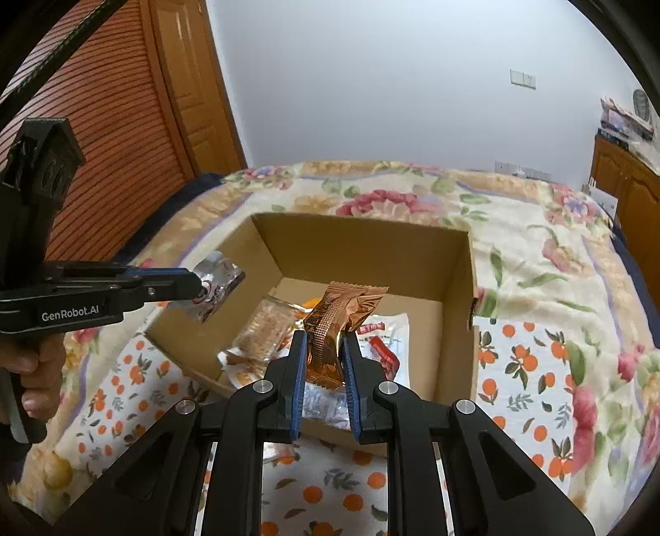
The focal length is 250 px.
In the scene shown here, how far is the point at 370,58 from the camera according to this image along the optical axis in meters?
1.07

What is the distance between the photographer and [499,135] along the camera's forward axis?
108.9 centimetres

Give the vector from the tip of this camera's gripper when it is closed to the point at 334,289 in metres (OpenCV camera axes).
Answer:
(0.005, -0.027, 0.017)

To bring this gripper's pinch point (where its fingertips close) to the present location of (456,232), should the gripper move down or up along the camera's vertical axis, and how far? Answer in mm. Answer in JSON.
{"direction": "up", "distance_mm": 85}

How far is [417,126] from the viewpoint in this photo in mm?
1283

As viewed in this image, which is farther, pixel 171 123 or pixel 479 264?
pixel 171 123

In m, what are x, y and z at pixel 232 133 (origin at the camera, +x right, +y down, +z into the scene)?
(-0.686, -1.053, 1.617)

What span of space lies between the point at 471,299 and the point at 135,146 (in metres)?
0.94

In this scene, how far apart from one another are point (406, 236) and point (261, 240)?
21.8 cm

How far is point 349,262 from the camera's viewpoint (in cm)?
36.2

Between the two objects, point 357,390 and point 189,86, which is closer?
point 357,390

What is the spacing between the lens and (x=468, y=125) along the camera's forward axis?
3.747 feet

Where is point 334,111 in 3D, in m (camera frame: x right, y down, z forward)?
(0.072, -1.040, 1.391)

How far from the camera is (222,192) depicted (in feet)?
2.59

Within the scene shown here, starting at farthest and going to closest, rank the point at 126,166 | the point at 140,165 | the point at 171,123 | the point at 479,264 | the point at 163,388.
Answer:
the point at 171,123 > the point at 140,165 > the point at 126,166 > the point at 479,264 > the point at 163,388

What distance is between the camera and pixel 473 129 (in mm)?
1148

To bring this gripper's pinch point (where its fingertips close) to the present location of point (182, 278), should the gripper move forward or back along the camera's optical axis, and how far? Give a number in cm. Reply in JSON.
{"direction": "forward", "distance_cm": 2.2}

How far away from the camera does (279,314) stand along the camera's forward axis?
0.32 m

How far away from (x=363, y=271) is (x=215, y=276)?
0.24 metres

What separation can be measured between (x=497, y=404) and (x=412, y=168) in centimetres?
72.2

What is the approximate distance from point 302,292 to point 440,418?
0.35 m

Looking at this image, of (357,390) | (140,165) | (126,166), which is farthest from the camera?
(140,165)

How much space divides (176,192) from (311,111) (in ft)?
3.73

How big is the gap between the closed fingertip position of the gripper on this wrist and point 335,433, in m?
0.08

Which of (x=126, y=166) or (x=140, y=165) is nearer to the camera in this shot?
(x=126, y=166)

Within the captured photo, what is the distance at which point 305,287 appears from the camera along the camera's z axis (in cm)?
41.5

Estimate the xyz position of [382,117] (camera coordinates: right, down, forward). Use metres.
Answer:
(0.366, -0.961, 1.323)
